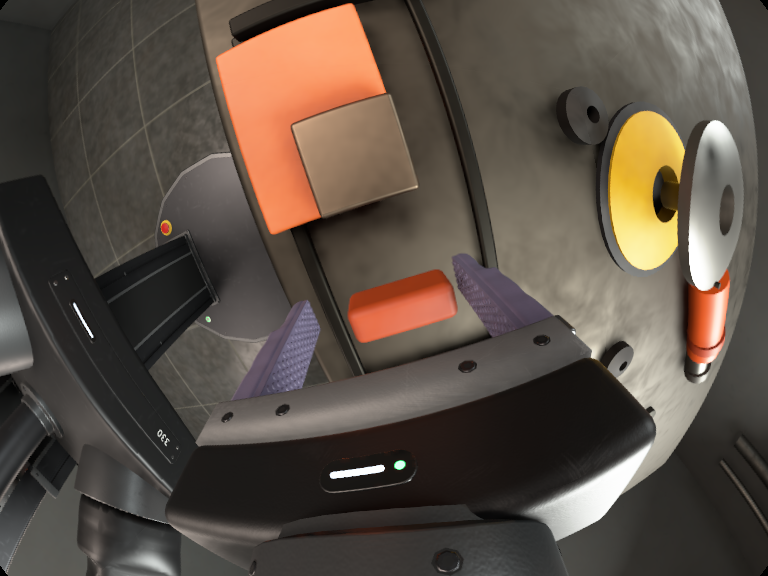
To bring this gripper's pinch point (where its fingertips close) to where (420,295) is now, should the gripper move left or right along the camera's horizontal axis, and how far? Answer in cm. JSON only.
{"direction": "right", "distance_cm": 2.0}

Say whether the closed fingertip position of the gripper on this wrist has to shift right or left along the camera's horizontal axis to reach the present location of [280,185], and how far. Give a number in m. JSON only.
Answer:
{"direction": "left", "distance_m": 0.065}

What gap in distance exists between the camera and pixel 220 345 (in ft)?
3.709

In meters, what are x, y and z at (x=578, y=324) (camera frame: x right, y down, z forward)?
(0.201, 0.038, 0.247)

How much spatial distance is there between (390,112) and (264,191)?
9.2cm

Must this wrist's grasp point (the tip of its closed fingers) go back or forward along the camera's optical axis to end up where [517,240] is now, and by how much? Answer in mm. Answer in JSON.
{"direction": "forward", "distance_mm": 25}

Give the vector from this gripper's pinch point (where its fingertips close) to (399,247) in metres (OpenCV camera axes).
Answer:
(0.012, -0.034, 0.023)

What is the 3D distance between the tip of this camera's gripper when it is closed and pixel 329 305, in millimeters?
51

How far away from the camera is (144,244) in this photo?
0.929 metres

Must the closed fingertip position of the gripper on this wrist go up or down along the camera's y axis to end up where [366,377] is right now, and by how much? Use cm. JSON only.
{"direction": "down", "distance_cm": 2.0}

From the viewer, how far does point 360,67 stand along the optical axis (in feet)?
0.453

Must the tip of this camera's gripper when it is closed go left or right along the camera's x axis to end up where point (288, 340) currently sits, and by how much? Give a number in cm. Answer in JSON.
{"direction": "left", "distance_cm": 4.8}

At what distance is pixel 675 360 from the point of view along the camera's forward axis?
0.300m

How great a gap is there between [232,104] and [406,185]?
5.02 inches

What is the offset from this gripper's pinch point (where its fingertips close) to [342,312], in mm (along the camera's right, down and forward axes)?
(-33, 15, 41)

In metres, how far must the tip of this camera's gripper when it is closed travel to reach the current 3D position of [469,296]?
0.058

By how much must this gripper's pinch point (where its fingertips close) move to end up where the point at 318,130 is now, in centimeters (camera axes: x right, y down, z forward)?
(-3.5, -9.1, -4.8)

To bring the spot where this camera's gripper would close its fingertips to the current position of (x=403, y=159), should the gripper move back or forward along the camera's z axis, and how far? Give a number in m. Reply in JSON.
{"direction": "back", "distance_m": 0.039}

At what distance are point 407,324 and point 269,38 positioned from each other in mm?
203

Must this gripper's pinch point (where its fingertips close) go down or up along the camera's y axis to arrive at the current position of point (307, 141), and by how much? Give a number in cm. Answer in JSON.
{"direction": "up", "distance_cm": 8.5}
